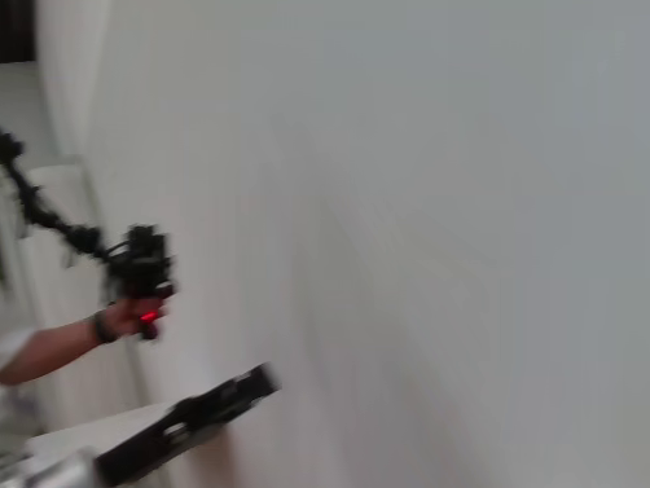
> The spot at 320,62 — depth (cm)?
The spot at 320,62 lies at roughly 106.9 cm from the camera.
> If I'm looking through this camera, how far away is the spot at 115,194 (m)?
In this image, the depth of the spot at 115,194 is roughly 2.738 m.
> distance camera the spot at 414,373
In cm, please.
From the lens, the spot at 414,373 is about 99.4 cm away.
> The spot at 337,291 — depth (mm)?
Relative to the camera, the spot at 337,291 sits at a depth of 1165 mm.
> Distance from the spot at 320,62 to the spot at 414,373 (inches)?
The vector from the spot at 414,373 to the spot at 320,62 has a length of 17.1 in.
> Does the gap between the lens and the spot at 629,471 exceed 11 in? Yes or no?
Yes.
